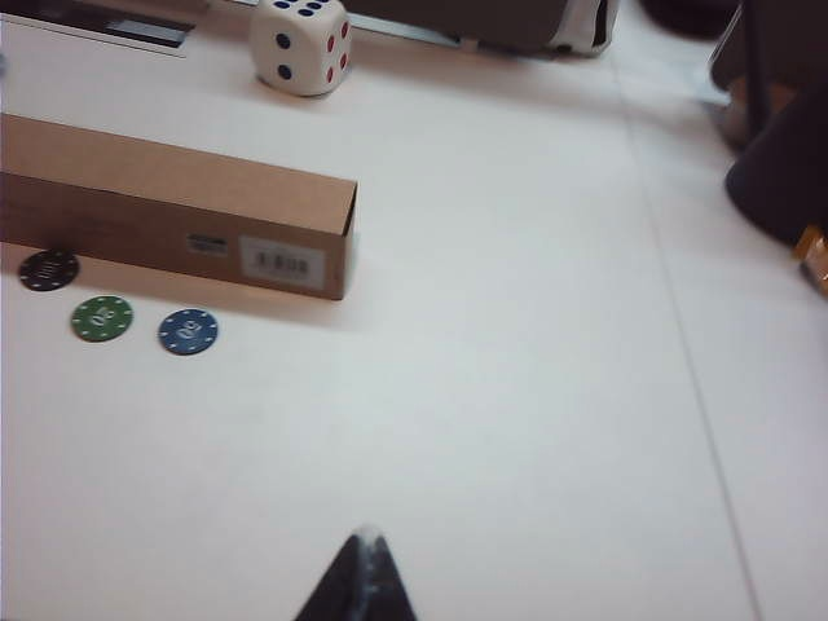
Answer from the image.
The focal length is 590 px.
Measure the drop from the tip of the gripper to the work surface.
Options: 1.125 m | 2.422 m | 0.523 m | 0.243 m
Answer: 0.243 m
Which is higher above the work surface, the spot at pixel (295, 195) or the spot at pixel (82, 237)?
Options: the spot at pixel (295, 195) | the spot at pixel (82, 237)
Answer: the spot at pixel (295, 195)
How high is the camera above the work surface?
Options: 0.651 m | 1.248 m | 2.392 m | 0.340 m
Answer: 0.340 m
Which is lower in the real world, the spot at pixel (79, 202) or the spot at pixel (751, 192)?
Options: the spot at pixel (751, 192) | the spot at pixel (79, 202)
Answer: the spot at pixel (751, 192)
